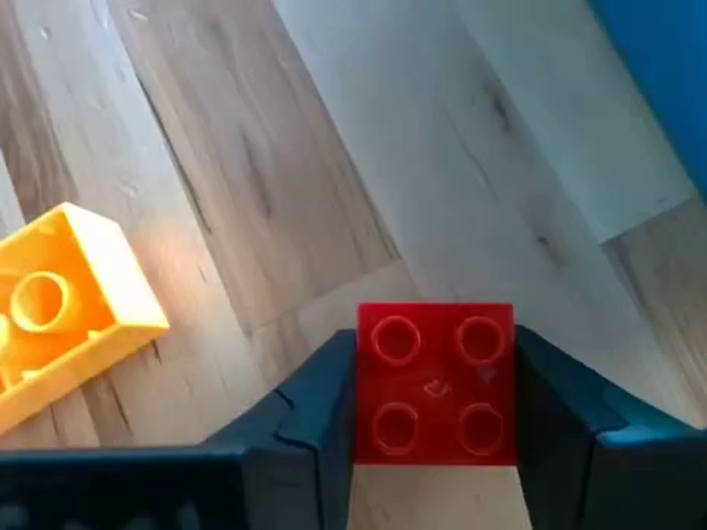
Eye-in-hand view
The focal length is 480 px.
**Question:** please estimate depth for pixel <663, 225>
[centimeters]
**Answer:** Estimated at 11.0 cm.

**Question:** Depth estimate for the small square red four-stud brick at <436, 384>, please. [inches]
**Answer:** 3.6 in from the camera.

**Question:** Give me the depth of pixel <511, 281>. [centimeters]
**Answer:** 11.3 cm.

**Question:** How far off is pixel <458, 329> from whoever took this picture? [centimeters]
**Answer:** Looks like 9.2 cm.

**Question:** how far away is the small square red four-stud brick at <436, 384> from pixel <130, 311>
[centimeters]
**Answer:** Around 6.7 cm.

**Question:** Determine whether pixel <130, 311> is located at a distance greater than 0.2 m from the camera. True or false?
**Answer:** false

